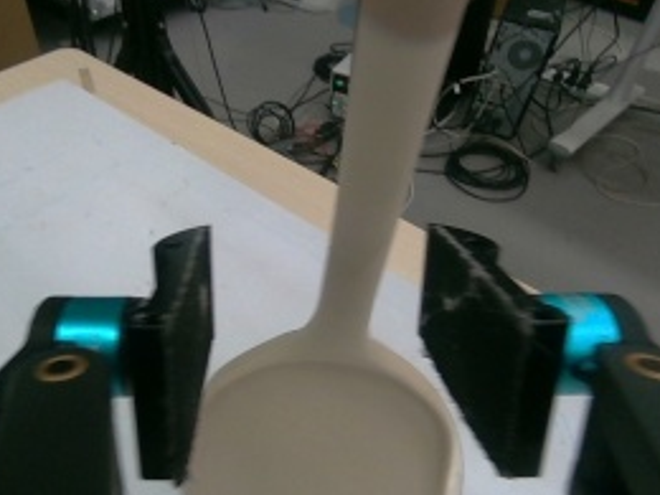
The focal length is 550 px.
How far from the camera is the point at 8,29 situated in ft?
5.369

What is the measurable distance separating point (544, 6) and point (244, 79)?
3.064 ft

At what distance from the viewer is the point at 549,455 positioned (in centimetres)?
32.0

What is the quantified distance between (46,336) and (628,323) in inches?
3.24

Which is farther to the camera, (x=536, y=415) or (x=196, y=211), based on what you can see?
(x=196, y=211)

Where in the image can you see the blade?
(326, 432)

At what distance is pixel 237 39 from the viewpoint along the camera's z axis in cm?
211.8

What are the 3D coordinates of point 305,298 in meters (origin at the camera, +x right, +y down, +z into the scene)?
(-0.018, 0.035, 0.386)

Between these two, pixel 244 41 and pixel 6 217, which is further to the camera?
pixel 244 41

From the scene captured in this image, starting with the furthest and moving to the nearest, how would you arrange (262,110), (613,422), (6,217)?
(262,110) → (6,217) → (613,422)

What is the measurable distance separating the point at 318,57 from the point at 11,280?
1836 millimetres

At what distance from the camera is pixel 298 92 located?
1.855 metres

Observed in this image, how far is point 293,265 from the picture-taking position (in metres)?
0.408

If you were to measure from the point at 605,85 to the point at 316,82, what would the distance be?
955mm

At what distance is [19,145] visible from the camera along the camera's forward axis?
0.489 metres

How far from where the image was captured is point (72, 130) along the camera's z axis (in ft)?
1.682

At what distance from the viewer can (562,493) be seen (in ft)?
1.002

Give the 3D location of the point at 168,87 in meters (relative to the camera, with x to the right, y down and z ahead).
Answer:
(-0.437, -0.433, 1.453)
